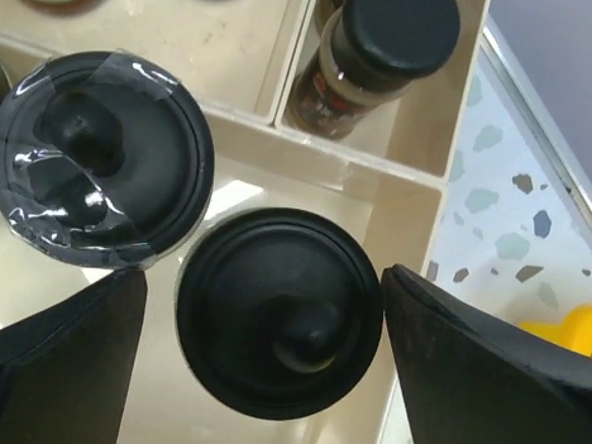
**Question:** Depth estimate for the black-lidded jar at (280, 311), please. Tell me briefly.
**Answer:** Depth: 0.130 m.

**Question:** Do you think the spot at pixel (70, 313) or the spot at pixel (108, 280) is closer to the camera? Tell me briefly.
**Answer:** Going with the spot at pixel (70, 313).

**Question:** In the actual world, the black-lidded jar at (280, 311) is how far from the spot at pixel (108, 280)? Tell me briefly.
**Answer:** I'd say 0.046 m.

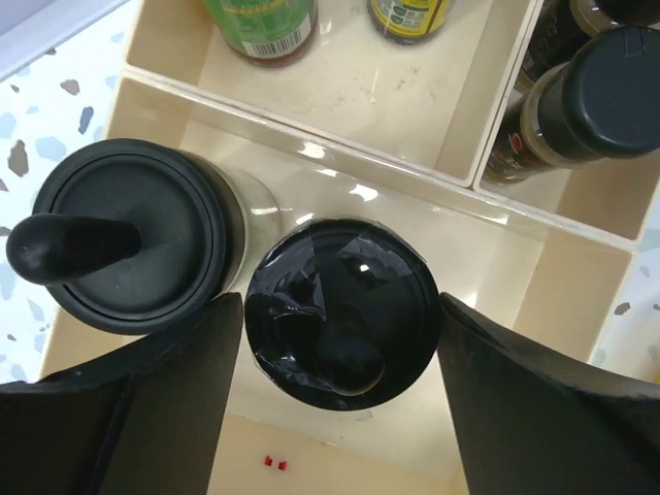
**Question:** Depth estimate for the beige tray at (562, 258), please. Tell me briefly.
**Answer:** Depth: 0.212 m.

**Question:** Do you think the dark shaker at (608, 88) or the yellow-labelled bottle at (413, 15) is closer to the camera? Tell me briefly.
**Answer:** Going with the dark shaker.

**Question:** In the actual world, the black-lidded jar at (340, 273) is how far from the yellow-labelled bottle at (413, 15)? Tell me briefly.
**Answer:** I'd say 0.143 m.

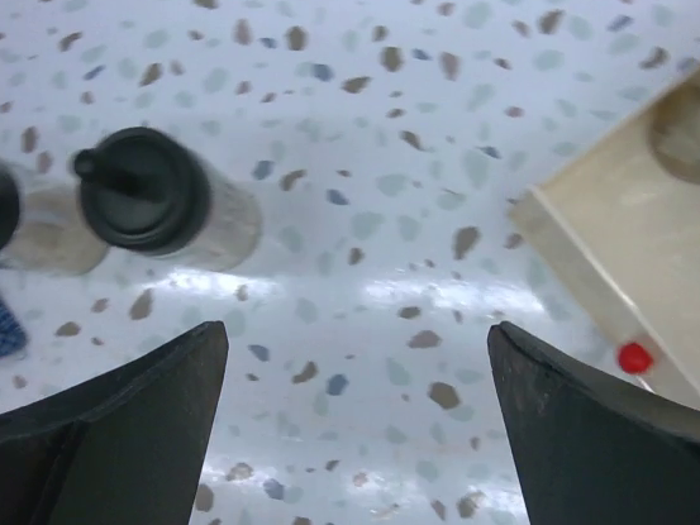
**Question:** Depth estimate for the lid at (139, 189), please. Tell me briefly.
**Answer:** Depth: 0.239 m.

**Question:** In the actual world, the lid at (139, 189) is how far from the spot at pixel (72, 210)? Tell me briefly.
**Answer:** I'd say 0.114 m.

